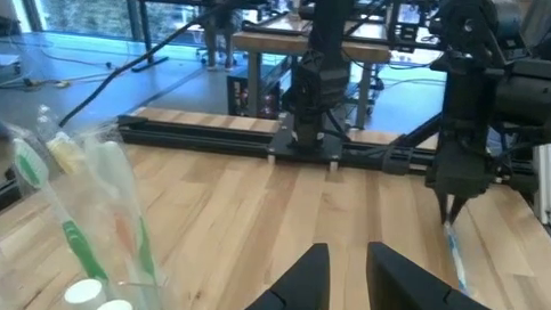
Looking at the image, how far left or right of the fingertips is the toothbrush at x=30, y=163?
19.0 centimeters to the left
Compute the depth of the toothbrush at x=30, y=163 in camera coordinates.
approximately 22.9 centimeters
